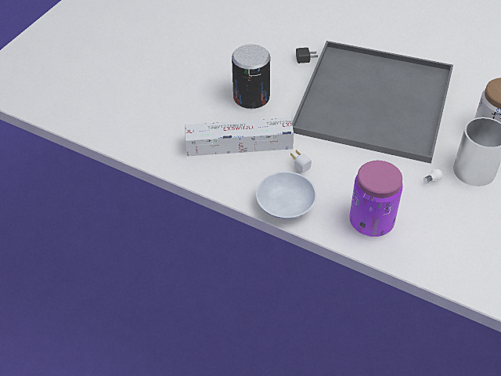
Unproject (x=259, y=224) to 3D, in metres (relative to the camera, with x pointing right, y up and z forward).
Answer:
(0.016, -0.064, 1.256)

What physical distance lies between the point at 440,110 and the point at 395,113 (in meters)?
0.090

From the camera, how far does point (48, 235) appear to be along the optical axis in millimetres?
2292

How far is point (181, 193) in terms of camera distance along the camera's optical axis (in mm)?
1314

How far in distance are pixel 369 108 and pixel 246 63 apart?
0.266 metres

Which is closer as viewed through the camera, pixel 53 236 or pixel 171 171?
pixel 171 171

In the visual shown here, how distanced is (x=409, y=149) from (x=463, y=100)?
18.8 cm

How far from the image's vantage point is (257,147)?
52.96 inches

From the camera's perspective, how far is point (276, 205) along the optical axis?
1261 millimetres

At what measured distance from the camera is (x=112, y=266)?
2.209 metres

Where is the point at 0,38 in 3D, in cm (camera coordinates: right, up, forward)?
(-103.8, 61.9, 296.9)

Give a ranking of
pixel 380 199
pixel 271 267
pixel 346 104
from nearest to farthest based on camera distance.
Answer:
pixel 380 199
pixel 346 104
pixel 271 267

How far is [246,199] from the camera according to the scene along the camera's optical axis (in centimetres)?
127.6

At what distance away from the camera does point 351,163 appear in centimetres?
133.1

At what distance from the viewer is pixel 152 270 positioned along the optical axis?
7.211 ft

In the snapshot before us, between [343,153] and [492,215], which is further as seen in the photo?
[343,153]

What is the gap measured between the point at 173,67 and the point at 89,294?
35.70 inches
